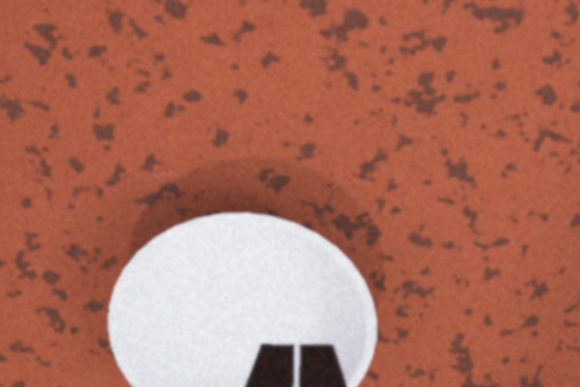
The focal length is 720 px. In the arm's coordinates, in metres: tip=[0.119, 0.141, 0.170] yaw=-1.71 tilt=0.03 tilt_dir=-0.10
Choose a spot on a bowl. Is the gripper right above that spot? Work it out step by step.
Bowl: at (231, 305)
Going straight down, the gripper lands at: (300, 138)
Gap right in the image ~ -0.024 m
Gap up in the image ~ -0.065 m
Image right, in the arm's axes = (cos(yaw), sin(yaw)) = (cos(-1.71), sin(-1.71)) = (-0.139, -0.990)
Image up, in the arm's axes = (-sin(yaw), cos(yaw)) = (0.990, -0.139)
Move = gap right * image right + gap up * image up = -0.024 * (-0.139, -0.990) + (-0.065) * (0.990, -0.139) = (-0.061, 0.033) m
Target = tip + move = (0.119, 0.141) + (-0.061, 0.033) = (0.058, 0.174) m
Length of the move = sqrt((-0.061)**2 + 0.033**2) = 0.069 m
Lined up (within 0.02 m)? 0.069 >= 0.02, so no
